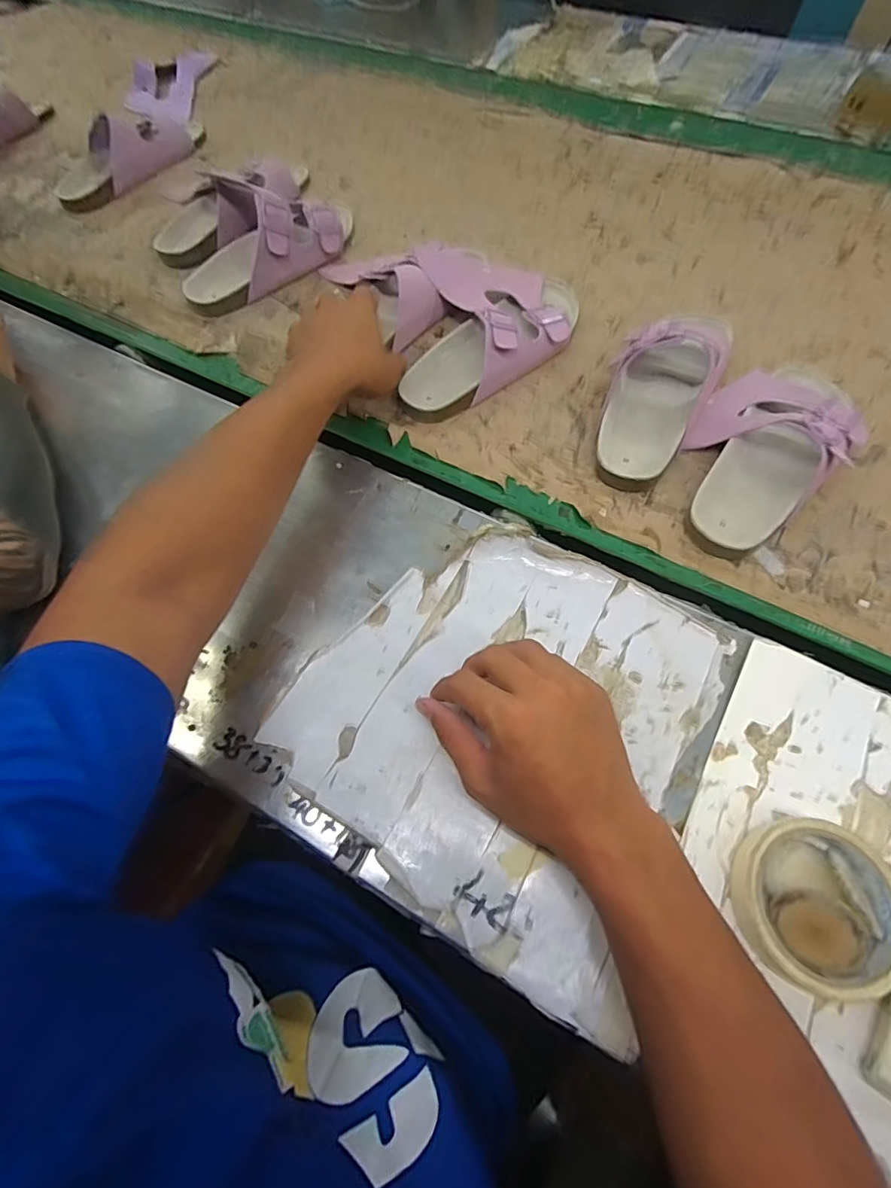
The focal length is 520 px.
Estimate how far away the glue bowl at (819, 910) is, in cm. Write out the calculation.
Opposite edges: (818, 819), (818, 998)
Real span ≈ 10.8 cm
Apparent span = 998 − 819 = 179 px
Distance = focal length × real span ÷ apparent span = 520 × 10.8 ÷ 179 = 31.4 cm
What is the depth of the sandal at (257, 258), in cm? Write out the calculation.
Opposite edges: (182, 294), (351, 215)
Real span ≈ 21.9 cm
Apparent span = √((351 − 182)² + (294 − 215)²) = 187 px
Distance = focal length × real span ÷ apparent span = 520 × 21.9 ÷ 187 = 60.9 cm
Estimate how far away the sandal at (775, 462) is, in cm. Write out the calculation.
Opposite edges: (690, 526), (837, 388)
Real span ≈ 18.3 cm
Apparent span = √((837 − 690)² + (526 − 388)²) = 202 px
Distance = focal length × real span ÷ apparent span = 520 × 18.3 ÷ 202 = 47.1 cm
